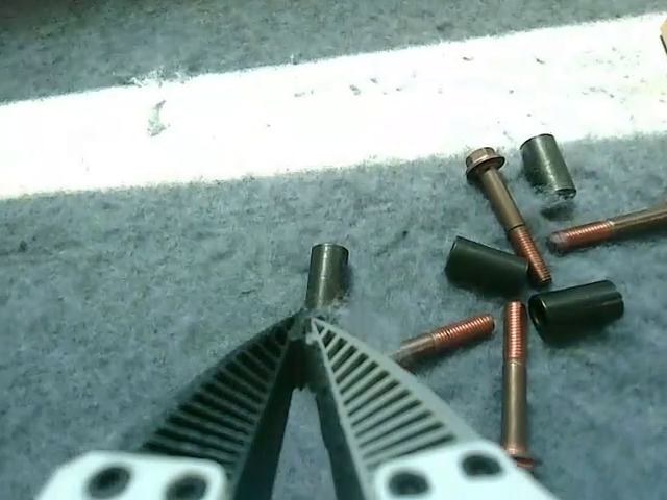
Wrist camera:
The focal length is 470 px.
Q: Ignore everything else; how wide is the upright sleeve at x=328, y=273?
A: I'd say 1.8cm.
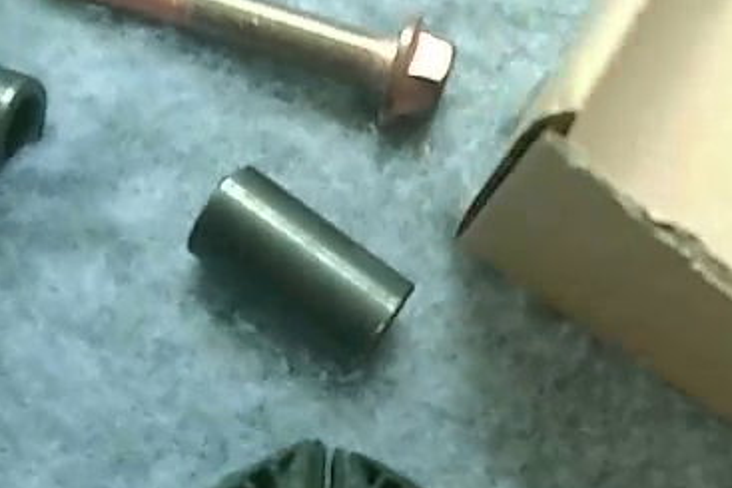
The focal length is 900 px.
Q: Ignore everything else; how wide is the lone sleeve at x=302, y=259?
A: I'd say 1.6cm.
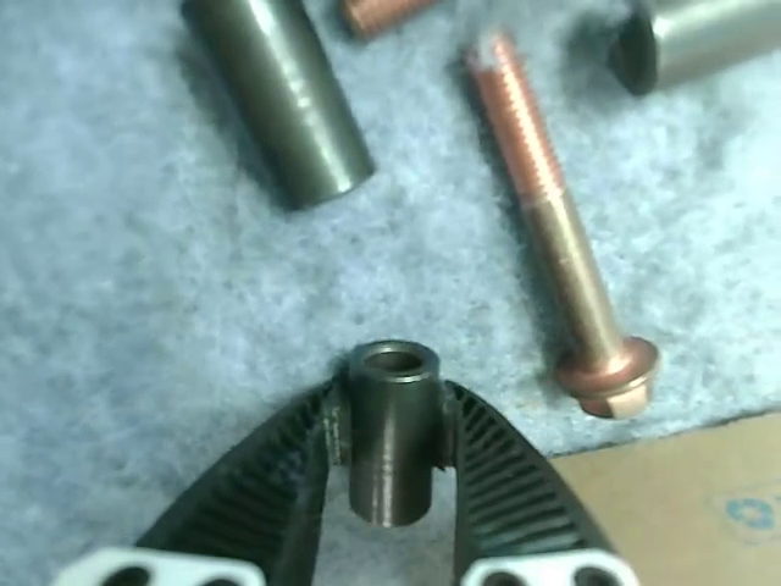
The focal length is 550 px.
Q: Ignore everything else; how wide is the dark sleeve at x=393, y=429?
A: I'd say 1.8cm.
